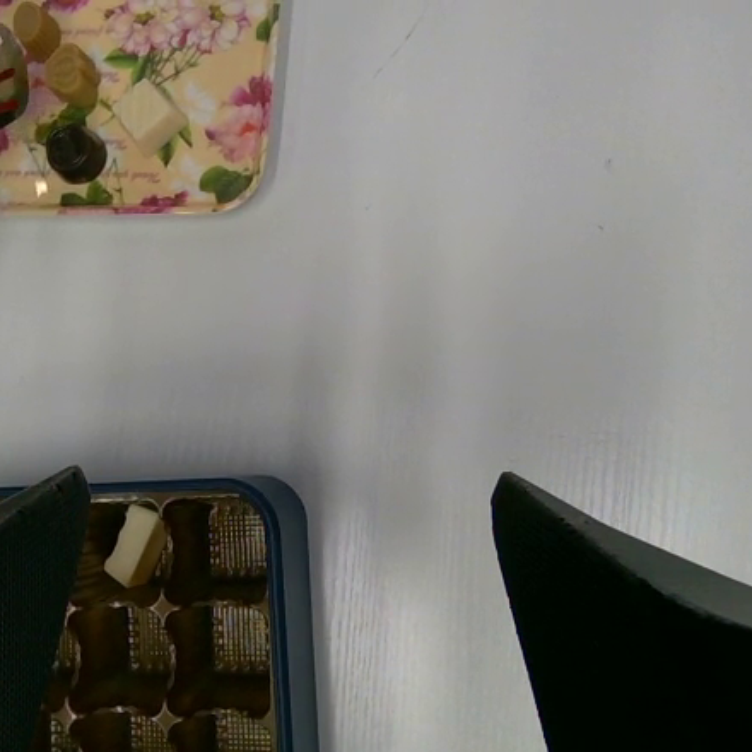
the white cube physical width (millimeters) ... 28
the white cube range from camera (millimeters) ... 315
